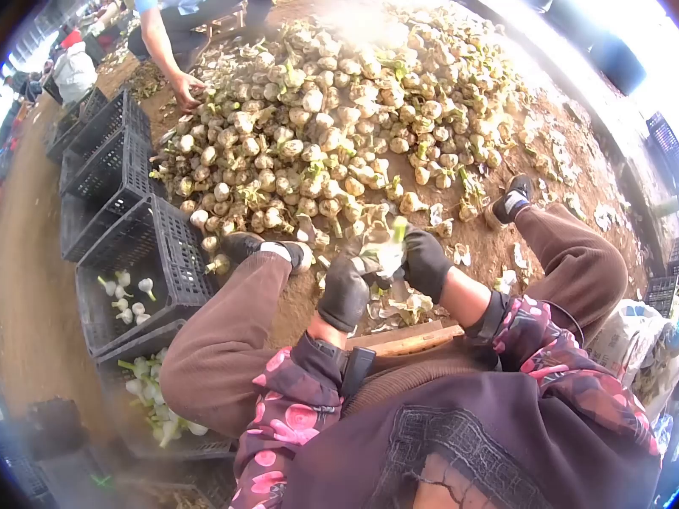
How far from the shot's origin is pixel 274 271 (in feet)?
1.801

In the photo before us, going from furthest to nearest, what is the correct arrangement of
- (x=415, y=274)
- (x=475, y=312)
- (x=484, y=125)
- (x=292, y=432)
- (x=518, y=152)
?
(x=518, y=152) > (x=484, y=125) > (x=415, y=274) > (x=475, y=312) > (x=292, y=432)

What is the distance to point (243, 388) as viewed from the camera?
0.319 metres

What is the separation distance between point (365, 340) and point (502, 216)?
19.34 inches

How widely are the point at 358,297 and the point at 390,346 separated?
21.1cm

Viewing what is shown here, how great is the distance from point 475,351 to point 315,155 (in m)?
0.537

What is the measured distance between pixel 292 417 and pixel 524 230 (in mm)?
631

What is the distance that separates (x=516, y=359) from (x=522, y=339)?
0.028 meters

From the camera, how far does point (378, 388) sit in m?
0.319

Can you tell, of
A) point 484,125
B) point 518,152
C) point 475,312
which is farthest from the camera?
point 518,152

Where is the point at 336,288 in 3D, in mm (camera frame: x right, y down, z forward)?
(-4, 43, 331)

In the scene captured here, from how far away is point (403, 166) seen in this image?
71.6 centimetres

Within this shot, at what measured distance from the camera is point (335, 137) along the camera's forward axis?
0.601 meters

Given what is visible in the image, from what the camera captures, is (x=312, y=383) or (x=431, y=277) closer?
(x=312, y=383)

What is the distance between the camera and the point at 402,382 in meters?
0.304

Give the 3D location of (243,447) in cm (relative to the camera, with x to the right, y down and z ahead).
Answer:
(-12.1, 23.5, 24.1)

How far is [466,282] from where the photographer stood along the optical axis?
0.330m

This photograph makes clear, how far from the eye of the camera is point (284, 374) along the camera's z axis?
29.7 cm

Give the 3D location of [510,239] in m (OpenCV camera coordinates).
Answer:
(0.501, -0.047, 0.649)

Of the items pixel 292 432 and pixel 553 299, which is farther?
pixel 553 299

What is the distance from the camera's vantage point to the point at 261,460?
22.8 centimetres

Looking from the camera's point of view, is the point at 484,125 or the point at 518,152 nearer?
the point at 484,125

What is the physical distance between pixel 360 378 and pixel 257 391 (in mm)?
145
